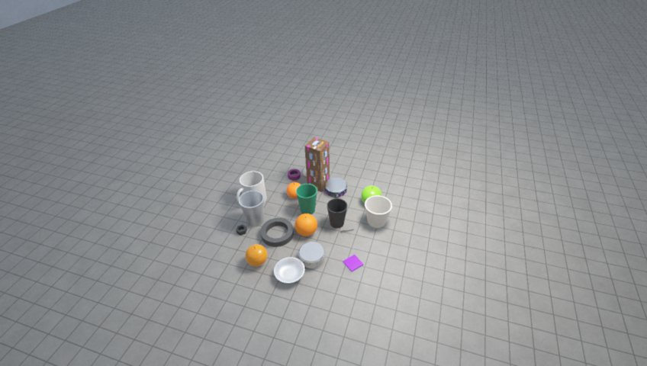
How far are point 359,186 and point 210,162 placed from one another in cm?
64.4

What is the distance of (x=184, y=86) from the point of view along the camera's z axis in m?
2.13

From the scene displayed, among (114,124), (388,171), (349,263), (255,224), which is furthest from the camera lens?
(114,124)

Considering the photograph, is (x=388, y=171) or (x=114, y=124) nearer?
(x=388, y=171)

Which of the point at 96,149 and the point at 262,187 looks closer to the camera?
the point at 262,187

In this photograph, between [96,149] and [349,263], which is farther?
[96,149]

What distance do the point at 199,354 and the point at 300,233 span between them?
0.46m

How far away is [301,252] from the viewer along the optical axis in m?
1.17

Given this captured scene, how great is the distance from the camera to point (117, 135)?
1764 millimetres

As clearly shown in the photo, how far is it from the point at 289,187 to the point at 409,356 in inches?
27.29

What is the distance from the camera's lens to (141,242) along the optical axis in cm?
126.3

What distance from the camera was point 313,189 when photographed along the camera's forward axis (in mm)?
1325

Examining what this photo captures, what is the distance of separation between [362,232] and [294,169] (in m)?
0.41

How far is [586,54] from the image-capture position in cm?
235.8

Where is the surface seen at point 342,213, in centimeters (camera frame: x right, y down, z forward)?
(6.5, 10.3, 123.8)

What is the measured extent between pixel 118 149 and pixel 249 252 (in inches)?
37.12

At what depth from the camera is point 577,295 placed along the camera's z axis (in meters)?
1.08

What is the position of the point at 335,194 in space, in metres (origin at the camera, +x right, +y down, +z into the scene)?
(0.044, 0.041, 1.391)

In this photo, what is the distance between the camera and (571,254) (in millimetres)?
1187

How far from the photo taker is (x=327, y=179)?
56.89 inches

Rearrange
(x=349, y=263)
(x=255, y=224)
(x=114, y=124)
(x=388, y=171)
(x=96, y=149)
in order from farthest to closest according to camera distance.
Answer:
1. (x=114, y=124)
2. (x=96, y=149)
3. (x=388, y=171)
4. (x=255, y=224)
5. (x=349, y=263)

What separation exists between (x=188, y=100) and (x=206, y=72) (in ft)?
1.16

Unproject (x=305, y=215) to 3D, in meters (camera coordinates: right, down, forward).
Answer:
(-0.059, 0.107, 1.230)
